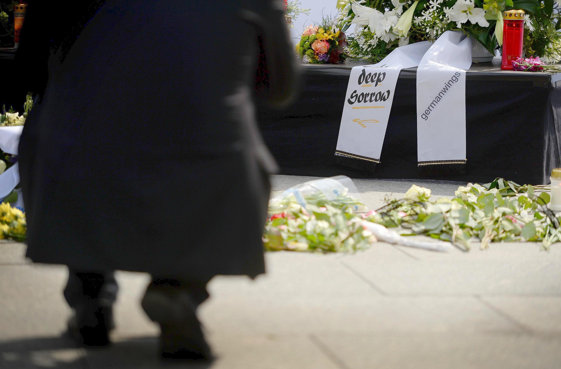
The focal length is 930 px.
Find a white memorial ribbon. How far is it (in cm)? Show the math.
Pixel: (442, 104)
Opposite edges: (438, 171), (448, 31)
Apparent size = sqrt((448 - 438)^2 + (171 - 31)^2) = 140 px
Actual size: about 55.2 cm
Distance = focal length * actual size / apparent size = 930 * 55.2 / 140 = 366.7 cm
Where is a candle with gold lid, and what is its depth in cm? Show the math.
Pixel: (512, 37)
Opposite edges: (509, 69), (515, 9)
Apparent size = sqrt((515 - 509)^2 + (69 - 9)^2) = 60 px
Actual size: about 23.7 cm
Distance = focal length * actual size / apparent size = 930 * 23.7 / 60 = 367.4 cm
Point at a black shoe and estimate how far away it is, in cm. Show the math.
Pixel: (176, 325)
Opposite edges: (154, 288), (198, 359)
Apparent size = sqrt((198 - 154)^2 + (359 - 288)^2) = 84 px
Actual size: about 19.3 cm
Distance = focal length * actual size / apparent size = 930 * 19.3 / 84 = 213.7 cm
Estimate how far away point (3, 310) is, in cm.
241.9
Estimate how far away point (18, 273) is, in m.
2.649
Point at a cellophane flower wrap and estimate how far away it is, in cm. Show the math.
Pixel: (318, 218)
Opposite edges: (266, 223), (365, 215)
Apparent size = sqrt((365 - 266)^2 + (223 - 215)^2) = 99 px
Actual size: about 31.7 cm
Distance = focal length * actual size / apparent size = 930 * 31.7 / 99 = 297.8 cm
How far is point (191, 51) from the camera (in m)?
1.962
